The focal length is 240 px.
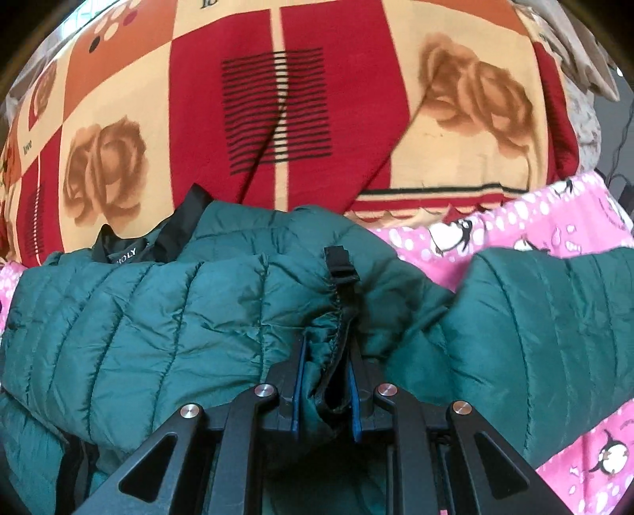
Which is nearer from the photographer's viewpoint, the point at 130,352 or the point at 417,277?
the point at 130,352

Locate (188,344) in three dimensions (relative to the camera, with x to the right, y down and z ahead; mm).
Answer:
(-73, 37, 120)

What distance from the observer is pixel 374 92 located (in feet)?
0.640

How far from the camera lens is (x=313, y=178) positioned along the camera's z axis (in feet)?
0.738

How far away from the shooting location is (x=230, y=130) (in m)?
0.205

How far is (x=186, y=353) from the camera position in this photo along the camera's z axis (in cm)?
11.6

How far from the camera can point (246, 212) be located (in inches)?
7.98

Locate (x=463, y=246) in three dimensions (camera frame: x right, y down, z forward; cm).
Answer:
(14.0, -3.1, 20.5)

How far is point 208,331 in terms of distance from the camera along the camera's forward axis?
124mm

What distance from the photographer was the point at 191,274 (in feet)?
0.520

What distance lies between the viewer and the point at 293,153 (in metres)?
0.218

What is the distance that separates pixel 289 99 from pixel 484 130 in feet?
0.769

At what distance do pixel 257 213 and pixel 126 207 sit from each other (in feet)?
0.616

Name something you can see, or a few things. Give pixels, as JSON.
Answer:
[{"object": "dark green quilted jacket", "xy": [167, 317]}]

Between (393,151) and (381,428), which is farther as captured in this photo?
(393,151)

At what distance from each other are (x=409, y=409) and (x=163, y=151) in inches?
12.12

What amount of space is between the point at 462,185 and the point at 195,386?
0.298 metres

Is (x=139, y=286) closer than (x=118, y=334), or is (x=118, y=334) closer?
(x=118, y=334)
